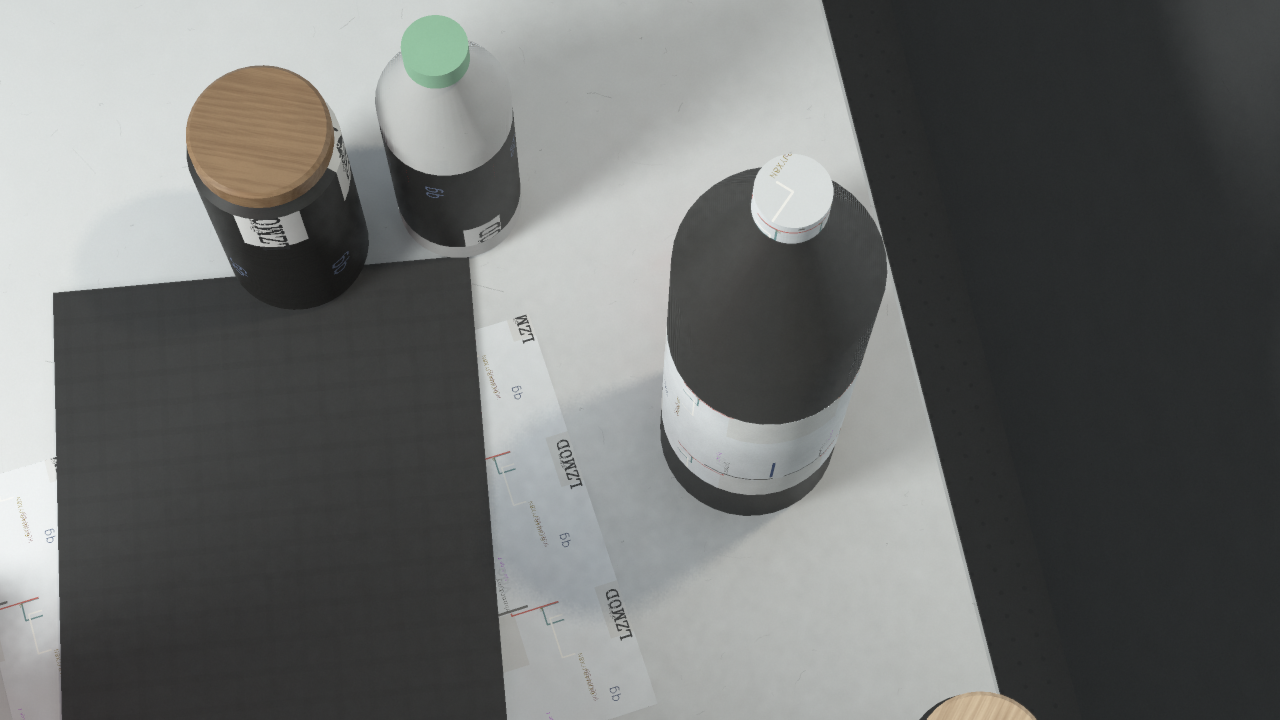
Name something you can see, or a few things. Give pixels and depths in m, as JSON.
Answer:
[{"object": "jar", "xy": [277, 186], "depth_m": 1.033}]

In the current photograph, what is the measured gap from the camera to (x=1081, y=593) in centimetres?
195.4

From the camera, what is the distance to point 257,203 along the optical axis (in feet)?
3.41

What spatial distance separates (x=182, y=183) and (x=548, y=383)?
0.722 feet

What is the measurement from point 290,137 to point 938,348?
1.19m

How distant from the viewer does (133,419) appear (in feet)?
3.78

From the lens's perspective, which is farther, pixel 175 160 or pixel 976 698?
pixel 175 160

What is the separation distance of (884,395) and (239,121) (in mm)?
351

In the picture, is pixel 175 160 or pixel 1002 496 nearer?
pixel 175 160

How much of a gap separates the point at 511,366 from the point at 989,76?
87.8cm

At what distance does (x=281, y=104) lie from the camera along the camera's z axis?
41.17 inches

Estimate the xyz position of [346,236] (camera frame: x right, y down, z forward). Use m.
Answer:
(-0.143, -0.060, 1.118)

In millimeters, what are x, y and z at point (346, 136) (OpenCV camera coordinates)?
(-154, -117, 1204)

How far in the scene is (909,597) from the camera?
112.9 centimetres

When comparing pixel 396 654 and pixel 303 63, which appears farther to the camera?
pixel 303 63

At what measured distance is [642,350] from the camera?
116.8 cm

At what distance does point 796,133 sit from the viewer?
3.961 ft

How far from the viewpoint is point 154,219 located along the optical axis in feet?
3.90
